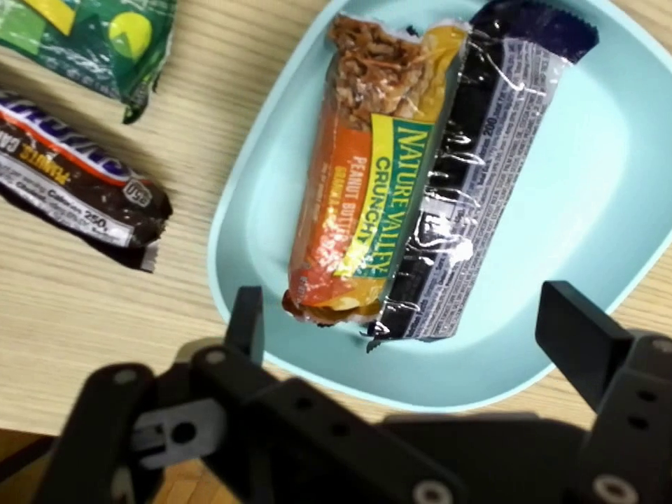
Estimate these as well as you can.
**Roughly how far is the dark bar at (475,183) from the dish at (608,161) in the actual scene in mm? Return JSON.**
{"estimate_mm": 80}

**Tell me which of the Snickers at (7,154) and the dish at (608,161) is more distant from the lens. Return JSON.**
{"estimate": "dish"}

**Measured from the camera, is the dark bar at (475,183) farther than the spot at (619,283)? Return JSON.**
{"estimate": false}

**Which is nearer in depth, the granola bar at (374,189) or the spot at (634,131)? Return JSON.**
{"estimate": "granola bar at (374,189)"}

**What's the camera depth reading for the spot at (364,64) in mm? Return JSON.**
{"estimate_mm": 177}

